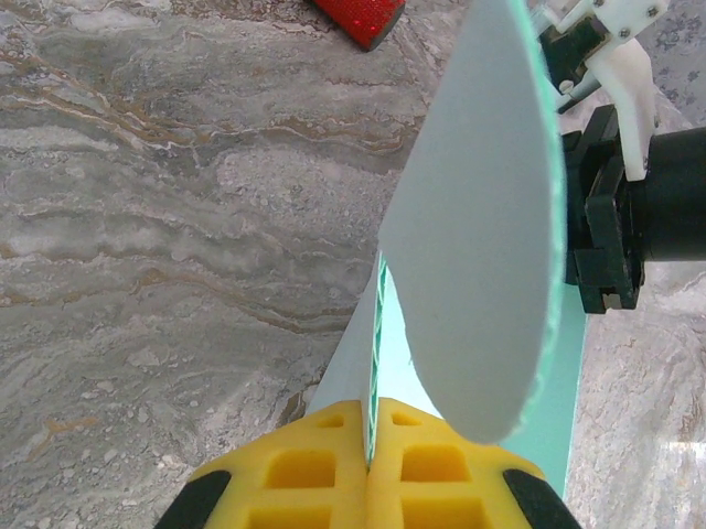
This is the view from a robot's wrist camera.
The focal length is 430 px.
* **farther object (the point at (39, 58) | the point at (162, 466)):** the point at (39, 58)
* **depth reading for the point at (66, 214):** 17.6 cm
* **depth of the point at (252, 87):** 24.5 cm
